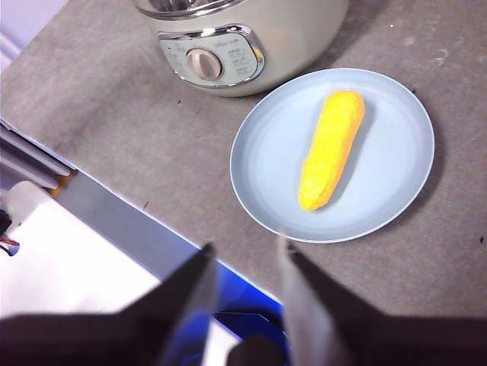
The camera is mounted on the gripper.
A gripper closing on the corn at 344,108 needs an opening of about 3.5 centimeters.
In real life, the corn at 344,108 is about 12.7 centimeters long.
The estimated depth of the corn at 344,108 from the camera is 33.4 centimeters.
